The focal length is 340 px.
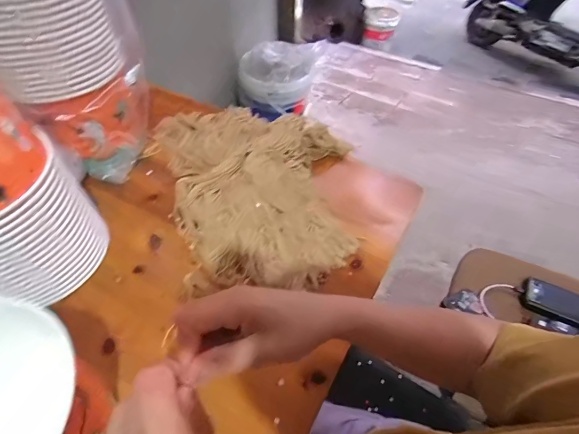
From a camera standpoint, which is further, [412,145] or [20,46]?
[412,145]

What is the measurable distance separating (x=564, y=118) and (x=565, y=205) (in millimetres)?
1183

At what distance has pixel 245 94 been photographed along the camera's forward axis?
1400mm

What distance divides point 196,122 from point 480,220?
1.106 metres

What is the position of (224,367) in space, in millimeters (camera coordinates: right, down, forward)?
(-45, 105, 237)

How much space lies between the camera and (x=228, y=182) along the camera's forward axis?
476mm

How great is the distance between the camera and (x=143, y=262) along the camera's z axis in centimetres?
42.9

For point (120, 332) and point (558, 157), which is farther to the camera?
point (558, 157)

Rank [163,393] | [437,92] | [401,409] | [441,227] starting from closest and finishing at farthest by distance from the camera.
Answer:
[163,393] → [401,409] → [441,227] → [437,92]

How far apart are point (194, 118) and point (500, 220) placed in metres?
1.167

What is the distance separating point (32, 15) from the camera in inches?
16.05

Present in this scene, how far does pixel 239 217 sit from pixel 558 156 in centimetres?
208.3

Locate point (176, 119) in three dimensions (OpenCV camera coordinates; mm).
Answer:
(-197, -170, 594)

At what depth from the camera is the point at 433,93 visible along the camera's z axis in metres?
2.184

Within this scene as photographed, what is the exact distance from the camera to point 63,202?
0.374 metres

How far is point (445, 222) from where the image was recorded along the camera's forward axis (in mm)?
1243

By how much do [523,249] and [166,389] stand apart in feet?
4.565

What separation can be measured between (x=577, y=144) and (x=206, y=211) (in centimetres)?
236.8

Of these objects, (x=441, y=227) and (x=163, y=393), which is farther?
(x=441, y=227)

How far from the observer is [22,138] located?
1.027ft

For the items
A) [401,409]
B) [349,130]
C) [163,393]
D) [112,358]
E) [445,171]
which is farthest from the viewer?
[349,130]

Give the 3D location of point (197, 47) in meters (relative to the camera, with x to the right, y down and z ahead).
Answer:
(-0.462, -0.853, 1.714)

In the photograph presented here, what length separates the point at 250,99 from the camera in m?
1.403
